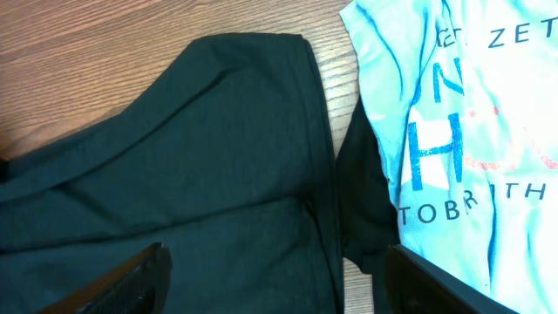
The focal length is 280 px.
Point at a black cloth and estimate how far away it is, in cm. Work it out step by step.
Pixel: (369, 213)
Edges: (341, 209), (391, 205)
Span in the image = √((391 - 341)² + (209 - 205)²) = 50 px
Real span ≈ 4.5 cm
Depth = focal length × real span / span in the image = 280 × 4.5 / 50 = 25.2 cm
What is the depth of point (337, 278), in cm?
28.2
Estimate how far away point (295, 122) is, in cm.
28.2
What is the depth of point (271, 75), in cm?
28.3
